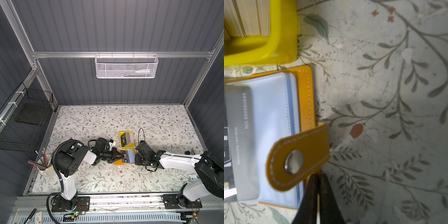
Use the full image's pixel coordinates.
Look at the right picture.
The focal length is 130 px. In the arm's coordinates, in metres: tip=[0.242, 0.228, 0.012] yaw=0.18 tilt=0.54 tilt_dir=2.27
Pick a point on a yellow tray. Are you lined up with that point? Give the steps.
Yellow tray: at (224, 60)
Spot straight below the gripper: (319, 178)
Offset right in the picture: about -0.042 m
Offset up in the picture: about 0.076 m
Picture right, in the arm's axes = (cos(yaw), sin(yaw)) = (cos(0.18), sin(0.18)) = (0.984, 0.179)
Picture up, in the arm's axes = (-sin(yaw), cos(yaw)) = (-0.179, 0.984)
Move = offset right * picture right + offset up * picture up = -0.042 * (0.984, 0.179) + 0.076 * (-0.179, 0.984) = (-0.055, 0.067) m
Target = tip + move = (0.242, 0.228) + (-0.055, 0.067) = (0.187, 0.295) m
Length of the move = sqrt((-0.055)^2 + 0.067^2) = 0.087 m
Lined up (within 0.02 m)? 0.087 >= 0.02, so no
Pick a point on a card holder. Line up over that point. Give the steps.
Card holder: at (307, 93)
Spot straight below the gripper: (319, 178)
Offset right in the picture: about -0.006 m
Offset up in the picture: about 0.061 m
Picture right, in the arm's axes = (cos(yaw), sin(yaw)) = (cos(0.18), sin(0.18)) = (0.984, 0.179)
Picture up, in the arm's axes = (-sin(yaw), cos(yaw)) = (-0.179, 0.984)
Move = offset right * picture right + offset up * picture up = -0.006 * (0.984, 0.179) + 0.061 * (-0.179, 0.984) = (-0.017, 0.059) m
Target = tip + move = (0.242, 0.228) + (-0.017, 0.059) = (0.225, 0.287) m
Length of the move = sqrt((-0.017)^2 + 0.059^2) = 0.061 m
Lined up already (within 0.02 m)? 0.061 >= 0.02, so no
